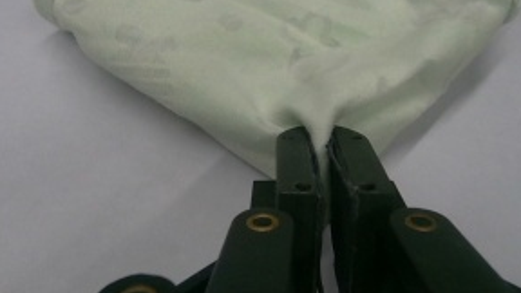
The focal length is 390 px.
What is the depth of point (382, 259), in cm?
7.0
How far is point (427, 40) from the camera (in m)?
0.102
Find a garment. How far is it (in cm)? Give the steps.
Pixel: (279, 24)
Opposite edges: (82, 47), (482, 47)
Size in the image = 482 - 82 = 400 px
Physical size ≈ 10.9 cm
Distance from the camera = focal length × physical size / size in the image = 390 × 10.9 / 400 = 10.6 cm
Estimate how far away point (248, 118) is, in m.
0.095
